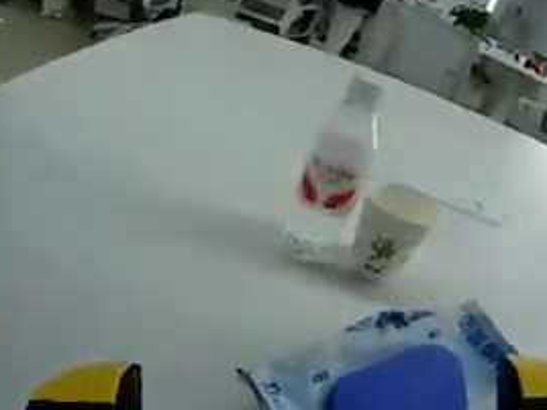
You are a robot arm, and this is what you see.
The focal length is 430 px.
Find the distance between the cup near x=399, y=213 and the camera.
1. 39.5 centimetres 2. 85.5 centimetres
1
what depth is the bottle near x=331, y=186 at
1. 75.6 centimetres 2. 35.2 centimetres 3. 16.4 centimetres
2
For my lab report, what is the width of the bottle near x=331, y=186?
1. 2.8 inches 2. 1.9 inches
2
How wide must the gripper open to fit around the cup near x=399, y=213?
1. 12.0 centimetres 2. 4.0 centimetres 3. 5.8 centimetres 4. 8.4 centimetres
3
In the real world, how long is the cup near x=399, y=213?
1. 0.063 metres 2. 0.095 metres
2
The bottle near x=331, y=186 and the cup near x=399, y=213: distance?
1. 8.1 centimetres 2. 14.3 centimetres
1
